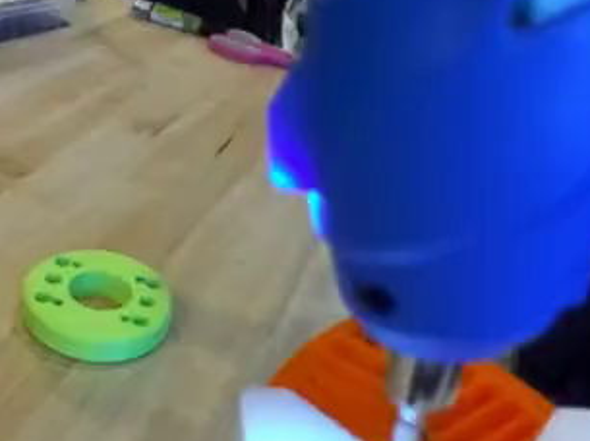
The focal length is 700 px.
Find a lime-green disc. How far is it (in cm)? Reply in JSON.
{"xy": [95, 296], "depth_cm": 43.6}
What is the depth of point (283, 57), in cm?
88.0
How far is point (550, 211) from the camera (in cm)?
7.8
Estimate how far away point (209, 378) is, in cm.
40.8
